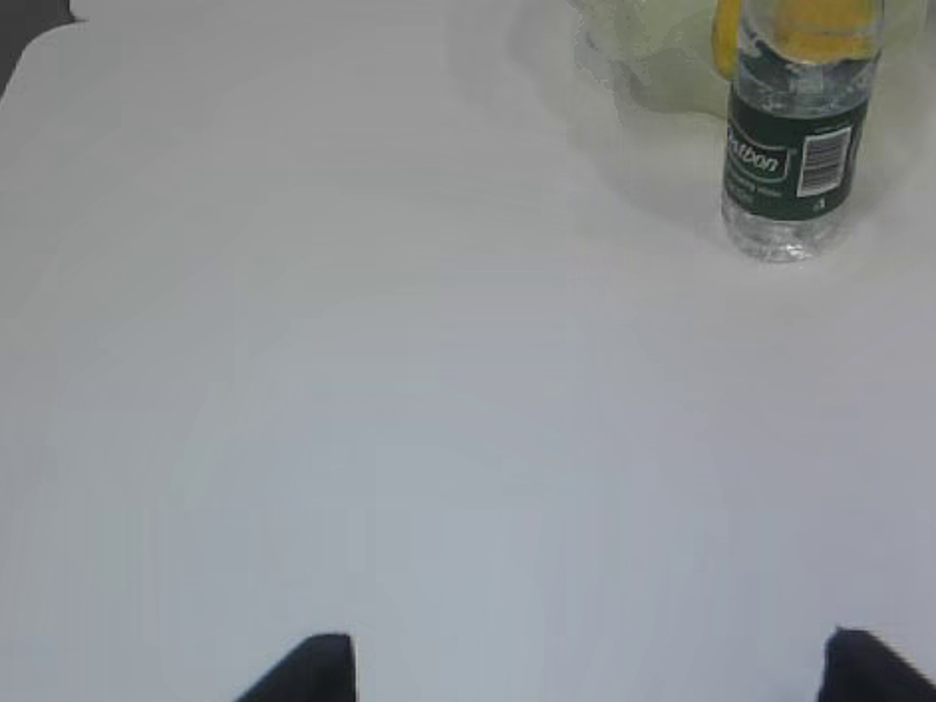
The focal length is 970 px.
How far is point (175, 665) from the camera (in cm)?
36.5
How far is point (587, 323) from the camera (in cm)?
45.4
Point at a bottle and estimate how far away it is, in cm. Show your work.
Pixel: (807, 50)
Endpoints: (730, 118), (862, 135)
Size in pixels = √((862 - 730)² + (135 - 118)²) = 133 px
Real size ≈ 5.6 cm
Depth = focal length × real size / size in pixels = 970 × 5.6 / 133 = 40.8 cm
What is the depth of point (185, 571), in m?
0.39
